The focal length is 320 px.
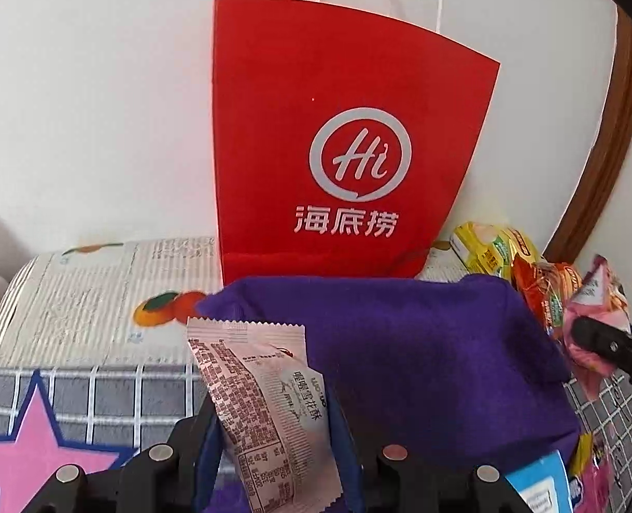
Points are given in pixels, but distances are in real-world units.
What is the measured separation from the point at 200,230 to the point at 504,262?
397mm

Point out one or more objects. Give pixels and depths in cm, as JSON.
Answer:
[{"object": "pale pink snack packet", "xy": [269, 417], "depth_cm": 9.1}, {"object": "grey checked bedcover", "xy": [116, 392], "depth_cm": 19.9}, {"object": "purple cloth", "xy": [412, 355], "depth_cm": 28.3}, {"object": "full pink star", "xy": [33, 464], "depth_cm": 13.0}]

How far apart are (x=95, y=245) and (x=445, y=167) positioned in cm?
40.5

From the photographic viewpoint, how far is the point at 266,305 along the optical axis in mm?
275

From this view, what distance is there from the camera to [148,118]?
0.277 metres

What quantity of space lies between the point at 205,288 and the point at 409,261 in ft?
0.717

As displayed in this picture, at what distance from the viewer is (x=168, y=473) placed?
58 mm

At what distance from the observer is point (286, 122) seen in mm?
213

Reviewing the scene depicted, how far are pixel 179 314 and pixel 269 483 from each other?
23.3 centimetres

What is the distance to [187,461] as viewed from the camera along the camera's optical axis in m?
0.062

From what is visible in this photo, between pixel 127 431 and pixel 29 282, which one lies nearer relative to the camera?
pixel 127 431

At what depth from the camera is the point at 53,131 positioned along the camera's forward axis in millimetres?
240

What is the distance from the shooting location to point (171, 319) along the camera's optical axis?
275mm

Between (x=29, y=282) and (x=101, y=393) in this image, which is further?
(x=29, y=282)

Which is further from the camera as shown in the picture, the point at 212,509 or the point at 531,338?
the point at 531,338

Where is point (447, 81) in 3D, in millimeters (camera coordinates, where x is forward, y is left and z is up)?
(208, -105, 140)

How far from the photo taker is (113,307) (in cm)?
27.3

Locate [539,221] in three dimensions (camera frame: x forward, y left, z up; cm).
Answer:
(53.2, -45.6, 9.3)
